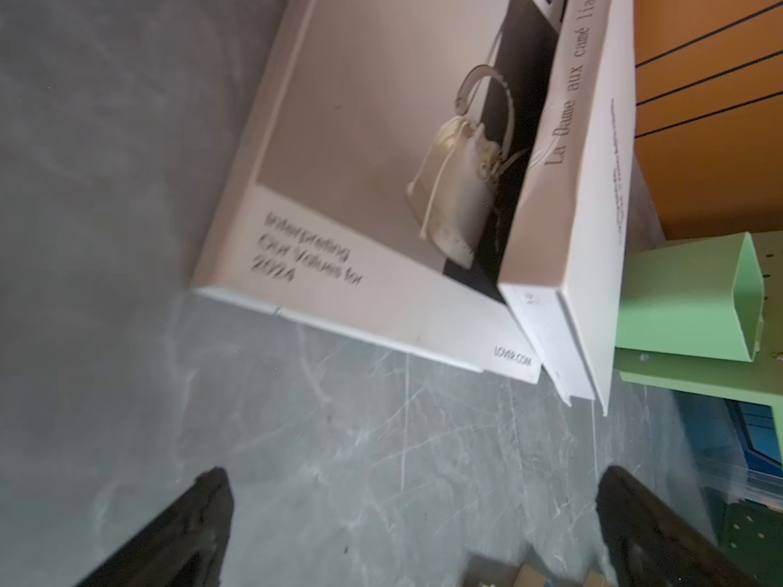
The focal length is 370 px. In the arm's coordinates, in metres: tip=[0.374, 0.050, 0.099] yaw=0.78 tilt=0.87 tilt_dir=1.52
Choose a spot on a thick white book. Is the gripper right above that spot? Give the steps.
Thick white book: pixel (561, 270)
Spot straight below the gripper: (278, 418)
Gap right in the image ~ 0.068 m
Gap up in the image ~ 0.056 m
Image right, in the arm's axes = (cos(yaw), sin(yaw)) = (cos(0.78), sin(0.78)) = (0.711, 0.703)
Image up, in the arm's axes = (-sin(yaw), cos(yaw)) = (-0.703, 0.711)
Move = gap right * image right + gap up * image up = 0.068 * (0.711, 0.703) + 0.056 * (-0.703, 0.711) = (0.009, 0.088) m
New position = tip + move = (0.374, 0.050) + (0.009, 0.088) = (0.383, 0.138) m
Distance to move = sqrt(0.009**2 + 0.088**2) = 0.088 m
Lined up (within 0.02 m)? 0.088 >= 0.02, so no
